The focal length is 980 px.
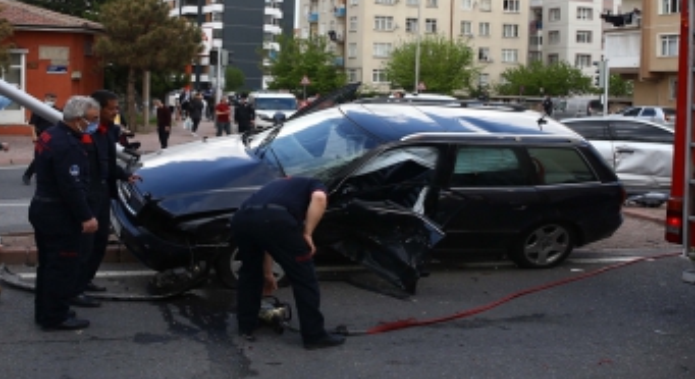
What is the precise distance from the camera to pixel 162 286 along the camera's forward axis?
7.77 metres

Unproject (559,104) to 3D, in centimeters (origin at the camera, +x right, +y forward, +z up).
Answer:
(1151, 5280, 459)

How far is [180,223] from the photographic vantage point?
7.80m

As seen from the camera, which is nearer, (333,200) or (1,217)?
(333,200)

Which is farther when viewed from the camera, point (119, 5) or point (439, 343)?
point (119, 5)

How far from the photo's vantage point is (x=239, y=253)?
24.1 ft

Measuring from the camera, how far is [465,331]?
721 centimetres

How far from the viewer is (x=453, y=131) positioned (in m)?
9.16

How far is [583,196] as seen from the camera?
31.3ft

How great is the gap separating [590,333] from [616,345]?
348 mm

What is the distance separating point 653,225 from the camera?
1279cm

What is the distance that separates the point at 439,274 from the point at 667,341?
264 cm

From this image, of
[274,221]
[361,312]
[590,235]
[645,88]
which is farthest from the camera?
[645,88]

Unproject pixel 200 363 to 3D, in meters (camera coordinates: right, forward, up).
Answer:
(-0.90, 6.14, -1.07)

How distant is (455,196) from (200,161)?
7.58ft

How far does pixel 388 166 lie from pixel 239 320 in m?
2.32

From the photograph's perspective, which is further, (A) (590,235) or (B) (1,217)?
(B) (1,217)

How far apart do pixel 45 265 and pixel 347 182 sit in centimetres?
257

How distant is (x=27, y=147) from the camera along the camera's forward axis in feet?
82.6

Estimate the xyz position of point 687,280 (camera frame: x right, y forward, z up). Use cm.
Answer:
(252, 723, -67)

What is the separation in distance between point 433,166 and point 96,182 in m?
3.00

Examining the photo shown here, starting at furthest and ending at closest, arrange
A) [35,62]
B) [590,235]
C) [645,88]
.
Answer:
1. [645,88]
2. [35,62]
3. [590,235]

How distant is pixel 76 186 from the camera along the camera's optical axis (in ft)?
21.8
